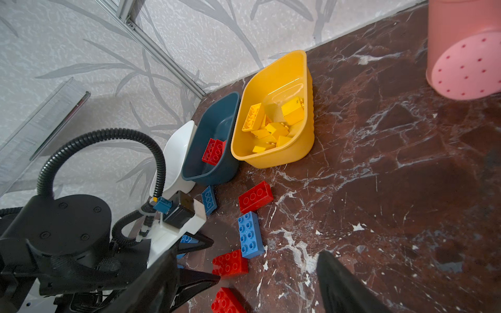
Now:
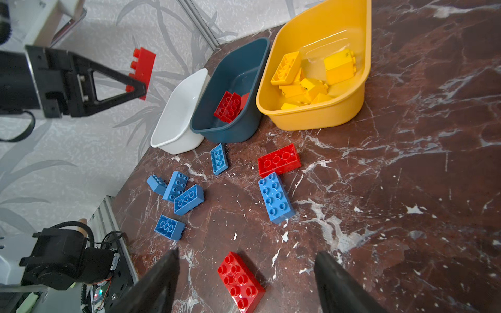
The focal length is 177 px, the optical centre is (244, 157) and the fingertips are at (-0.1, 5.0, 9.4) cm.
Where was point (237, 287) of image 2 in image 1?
out of view
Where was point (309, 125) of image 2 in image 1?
[275, 163]
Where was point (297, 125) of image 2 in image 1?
[266, 164]
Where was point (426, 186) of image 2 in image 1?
[364, 205]
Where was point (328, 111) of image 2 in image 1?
[286, 151]
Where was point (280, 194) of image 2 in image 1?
[251, 233]
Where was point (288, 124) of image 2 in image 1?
[259, 164]
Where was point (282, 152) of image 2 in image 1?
[256, 189]
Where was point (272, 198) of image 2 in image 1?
[245, 236]
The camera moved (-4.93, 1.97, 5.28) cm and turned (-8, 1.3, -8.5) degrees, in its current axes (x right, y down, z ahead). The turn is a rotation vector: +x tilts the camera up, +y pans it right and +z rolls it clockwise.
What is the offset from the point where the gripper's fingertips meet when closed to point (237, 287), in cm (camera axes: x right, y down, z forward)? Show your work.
Match in image 1: out of view, so can't triangulate
Depth ≈ 22.5 cm
Right of the camera ≈ -0.8 cm
Down from the camera ≈ 15.5 cm
From the fingertips = (right, down, depth) - fingertips = (-0.8, 15.5, 22.5) - (-0.1, 5.0, 9.4) = (-0.7, 10.5, 13.1) cm
Between the fingers? no
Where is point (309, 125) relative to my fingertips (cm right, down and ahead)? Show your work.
Match in image 1: (275, 163)
Lens distortion: small
Corrected for the turn = (275, 163) rotated by (8, -1.3, 8.5) degrees = (272, 143)
Parallax in x = 272 - 309 = -37 px
Pixels from centre = 272 - 244 = 28 px
Depth = (focal length · move right - pixels from centre · move ahead) / parallax = (177 · (-4.93) - 28 · 5.28) / (-37) = (-872.61 - 147.84) / (-37) = -1020.45 / (-37) = 27.6 cm
Right of the camera ≈ 10.2 cm
Down from the camera ≈ -4.7 cm
From the fingertips = (right, down, depth) - fingertips = (10.2, -4.7, 27.6) - (-0.1, 5.0, 9.4) = (10.3, -9.7, 18.2) cm
Between the fingers? no
